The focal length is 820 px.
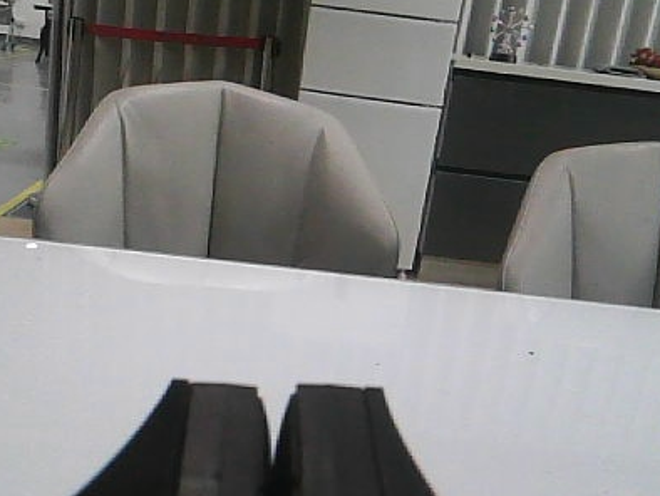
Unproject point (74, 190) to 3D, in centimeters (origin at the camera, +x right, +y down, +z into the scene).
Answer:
(-33.5, -7.6, 105.9)

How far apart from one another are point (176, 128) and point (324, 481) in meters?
1.118

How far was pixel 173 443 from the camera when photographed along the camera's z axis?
3.87 inches

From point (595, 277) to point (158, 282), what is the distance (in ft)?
2.026

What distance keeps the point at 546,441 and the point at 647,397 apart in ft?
0.506

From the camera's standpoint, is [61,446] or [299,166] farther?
[299,166]

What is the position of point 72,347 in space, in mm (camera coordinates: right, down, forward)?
(-203, 79, 638)

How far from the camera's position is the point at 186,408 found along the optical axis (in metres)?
0.107

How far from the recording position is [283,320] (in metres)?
0.761

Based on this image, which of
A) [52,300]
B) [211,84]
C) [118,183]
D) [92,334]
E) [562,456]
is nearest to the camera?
[562,456]

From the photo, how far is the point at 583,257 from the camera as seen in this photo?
113.0 cm

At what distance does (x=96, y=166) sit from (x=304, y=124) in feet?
1.004

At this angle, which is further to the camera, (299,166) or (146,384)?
(299,166)

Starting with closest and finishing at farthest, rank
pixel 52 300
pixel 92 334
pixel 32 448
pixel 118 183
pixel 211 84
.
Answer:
pixel 32 448
pixel 92 334
pixel 52 300
pixel 118 183
pixel 211 84

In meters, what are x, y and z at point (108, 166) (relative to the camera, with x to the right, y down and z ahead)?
(-0.302, -0.111, 1.105)

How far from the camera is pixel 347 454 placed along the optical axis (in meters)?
0.098

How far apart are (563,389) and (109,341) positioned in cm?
37.9

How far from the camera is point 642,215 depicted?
3.798 ft

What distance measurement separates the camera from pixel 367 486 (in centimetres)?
9.2

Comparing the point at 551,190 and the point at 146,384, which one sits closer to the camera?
the point at 146,384

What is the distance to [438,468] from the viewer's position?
544 mm

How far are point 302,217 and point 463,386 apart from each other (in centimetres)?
54.2

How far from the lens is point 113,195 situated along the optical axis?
111.2 centimetres
